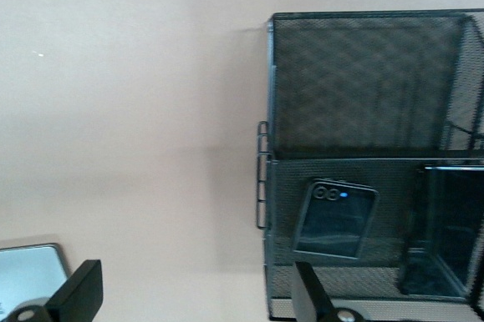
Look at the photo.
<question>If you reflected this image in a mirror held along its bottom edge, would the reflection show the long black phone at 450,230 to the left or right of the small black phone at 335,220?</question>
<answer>Right.</answer>
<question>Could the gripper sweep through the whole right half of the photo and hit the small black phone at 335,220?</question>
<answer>Yes.</answer>
